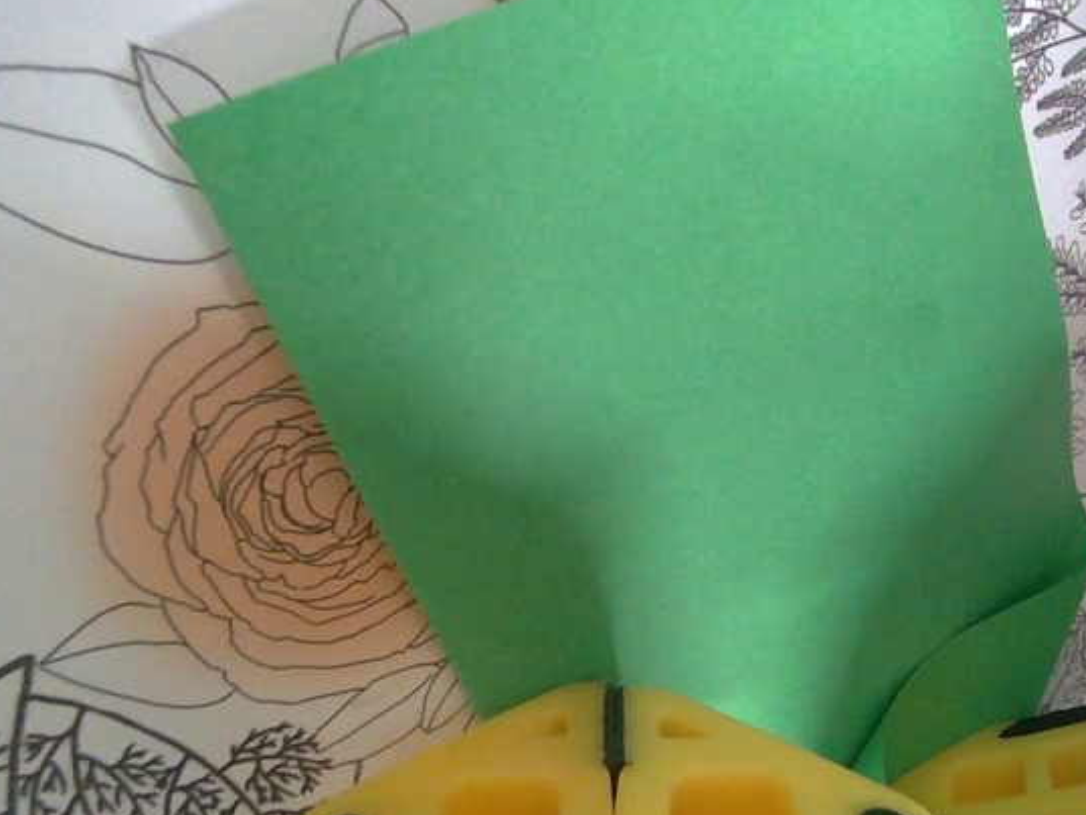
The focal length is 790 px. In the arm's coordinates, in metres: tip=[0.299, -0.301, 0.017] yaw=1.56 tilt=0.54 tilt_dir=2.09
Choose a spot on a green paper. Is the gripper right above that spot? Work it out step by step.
Green paper: pixel (652, 356)
Where the gripper would land: (606, 720)
Offset right in the picture: about 0.005 m
Offset up in the picture: about 0.044 m
Picture right, in the arm's axes = (cos(yaw), sin(yaw)) = (cos(1.56), sin(1.56)) = (0.011, 1.000)
Picture up, in the arm's axes = (-sin(yaw), cos(yaw)) = (-1.000, 0.011)
Move = offset right * picture right + offset up * picture up = 0.005 * (0.011, 1.000) + 0.044 * (-1.000, 0.011) = (-0.044, 0.005) m
Target = tip + move = (0.299, -0.301) + (-0.044, 0.005) = (0.255, -0.296) m
Length of the move = sqrt((-0.044)^2 + 0.005^2) = 0.044 m
Lined up (within 0.02 m)? 0.044 >= 0.02, so no
